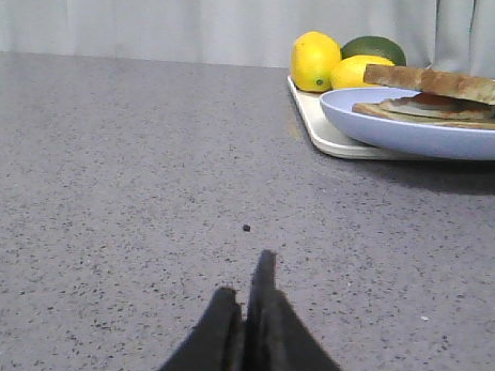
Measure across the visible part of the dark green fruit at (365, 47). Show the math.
Physical size ≈ 7.2 cm
Edges: (344, 45), (403, 53)
Size in pixels = sqrt((403 - 344)^2 + (53 - 45)^2) = 60 px
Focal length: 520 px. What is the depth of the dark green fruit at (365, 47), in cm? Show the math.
Distance from the camera = focal length * physical size / size in pixels = 520 * 7.2 / 60 = 62.4 cm
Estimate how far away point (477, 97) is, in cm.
43.3
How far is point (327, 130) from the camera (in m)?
0.528
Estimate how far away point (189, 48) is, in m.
0.758
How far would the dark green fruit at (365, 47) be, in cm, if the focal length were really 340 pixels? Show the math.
Distance from the camera = focal length * physical size / size in pixels = 340 * 7.2 / 60 = 40.8 cm
